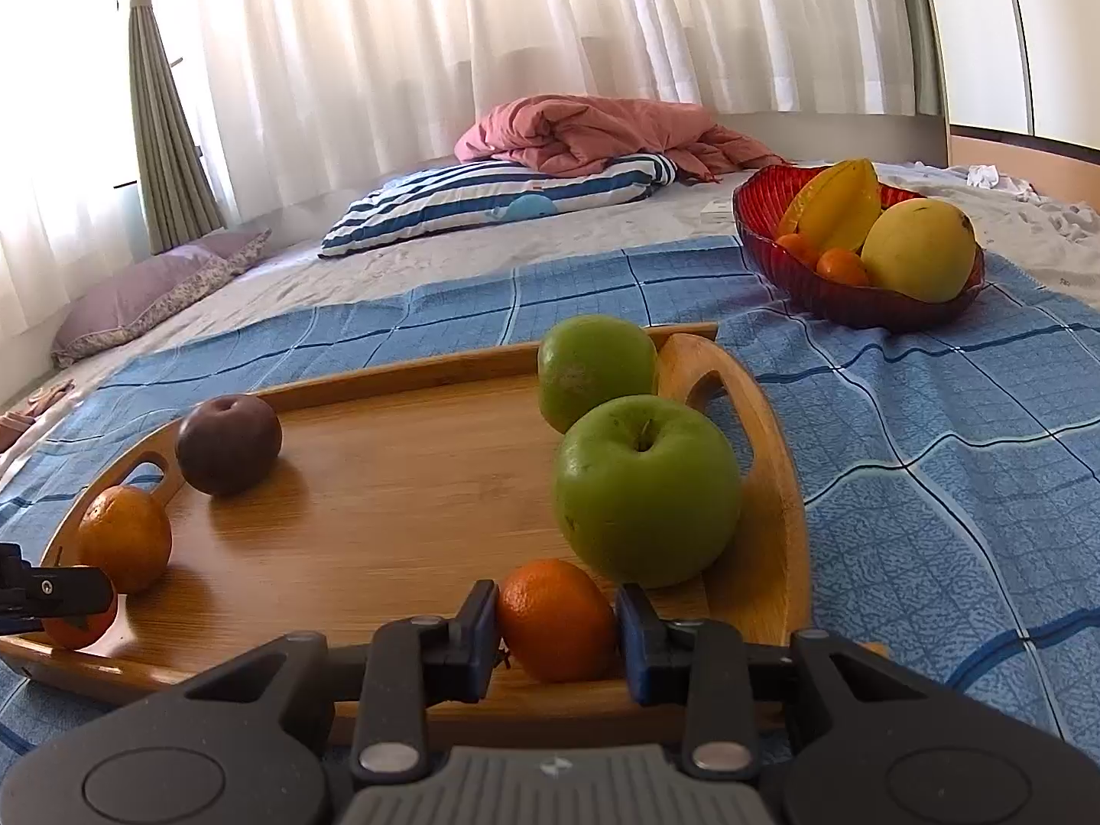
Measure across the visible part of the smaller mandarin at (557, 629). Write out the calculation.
Real size ≈ 3.1 cm
Opposite edges: (547, 558), (565, 683)
Size in the image = √((565 − 547)² + (683 − 558)²) = 126 px
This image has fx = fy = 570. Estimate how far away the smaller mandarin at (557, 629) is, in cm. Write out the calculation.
Distance = focal length × real size / size in the image = 570 × 3.1 / 126 = 14.0 cm
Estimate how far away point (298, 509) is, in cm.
26.6
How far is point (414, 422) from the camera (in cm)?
32.1
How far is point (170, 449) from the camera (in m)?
0.318
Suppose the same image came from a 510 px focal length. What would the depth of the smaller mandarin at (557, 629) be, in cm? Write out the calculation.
Distance = focal length × real size / size in the image = 510 × 3.1 / 126 = 12.5 cm
